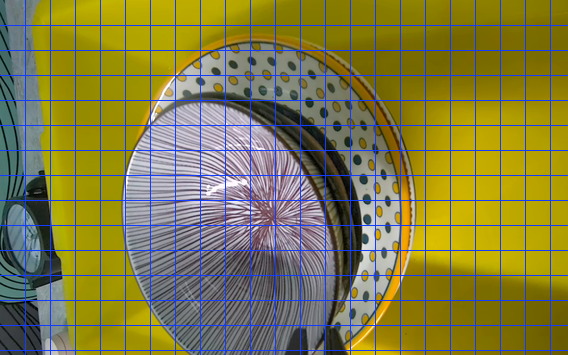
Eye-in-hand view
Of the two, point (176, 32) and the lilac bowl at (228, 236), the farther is point (176, 32).
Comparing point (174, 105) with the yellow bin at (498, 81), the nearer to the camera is point (174, 105).
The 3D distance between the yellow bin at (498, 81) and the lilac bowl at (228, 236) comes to 18cm.
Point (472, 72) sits 15cm from the camera.
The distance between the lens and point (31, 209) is 36cm.
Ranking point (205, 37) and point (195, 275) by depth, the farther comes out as point (205, 37).
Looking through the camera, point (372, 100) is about 14cm away.
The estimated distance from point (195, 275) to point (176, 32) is 15cm.
